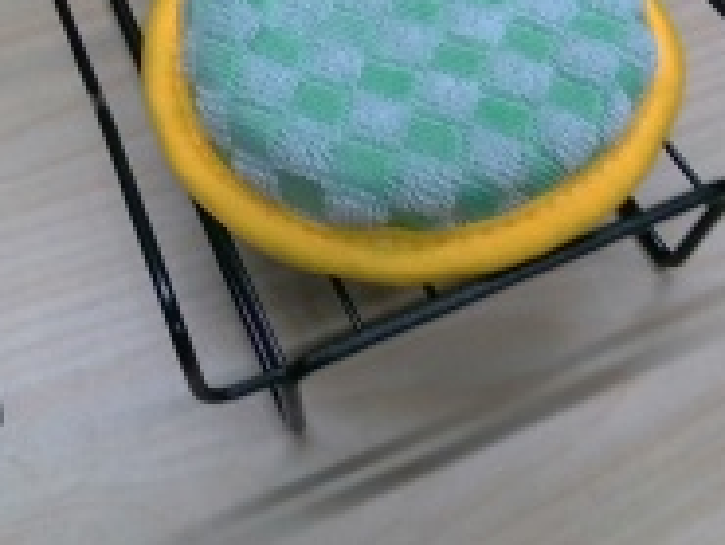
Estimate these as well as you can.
Does the gap between the lens and the surface at (x=366, y=527) exceed 5 inches? Answer in JSON.

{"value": true}

Depth estimate for the surface at (x=574, y=241), please. Measure in inches. Answer in JSON.

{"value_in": 7.0}

Tell me which of the surface at (x=617, y=303) and the surface at (x=338, y=143) is more distant from the lens. Answer in JSON.

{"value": "surface at (x=617, y=303)"}

